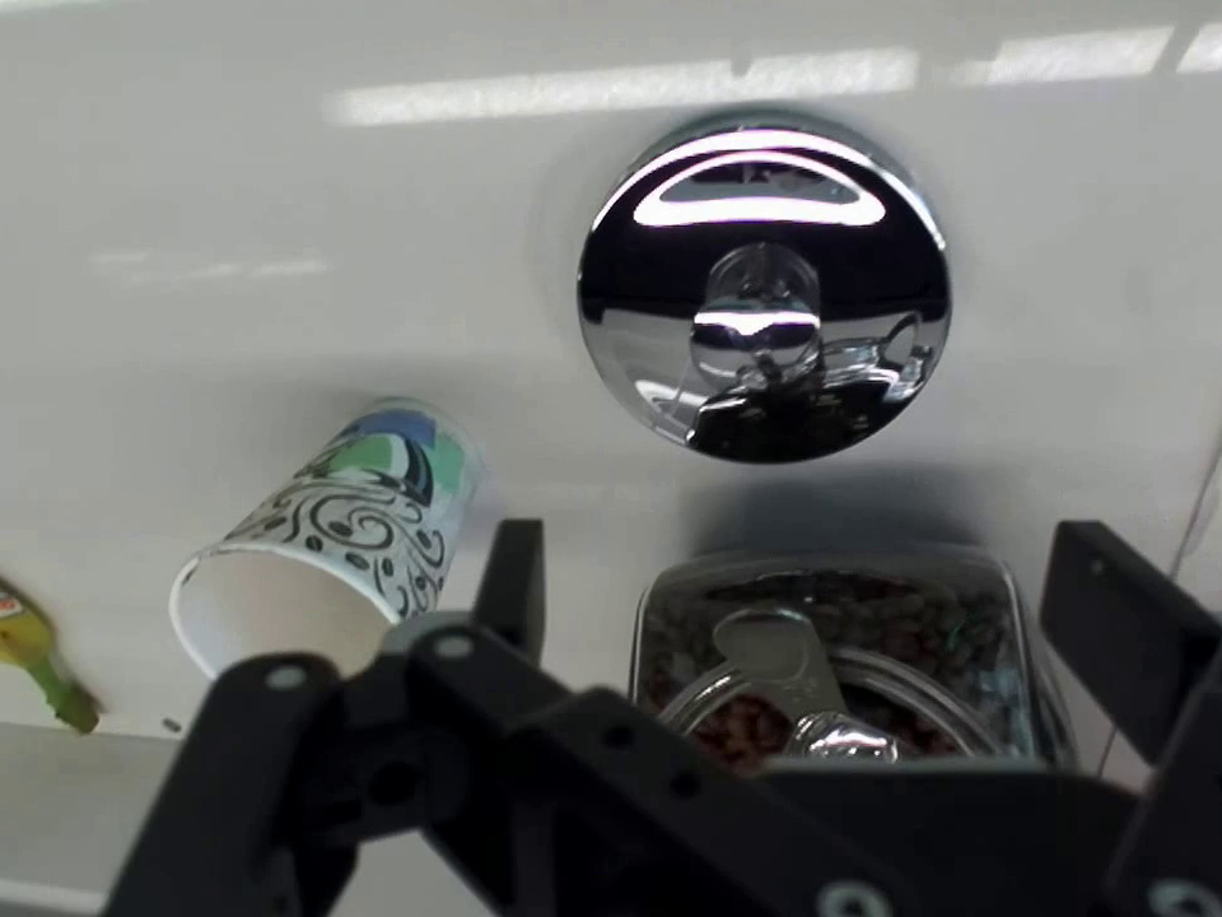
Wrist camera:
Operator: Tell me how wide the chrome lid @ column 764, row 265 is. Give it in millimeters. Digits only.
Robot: 126
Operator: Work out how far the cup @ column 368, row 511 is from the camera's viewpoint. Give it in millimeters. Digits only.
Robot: 326
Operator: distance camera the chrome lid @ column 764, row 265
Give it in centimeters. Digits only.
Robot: 31.5
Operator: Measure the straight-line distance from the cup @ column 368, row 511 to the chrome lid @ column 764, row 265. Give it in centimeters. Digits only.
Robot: 16.0
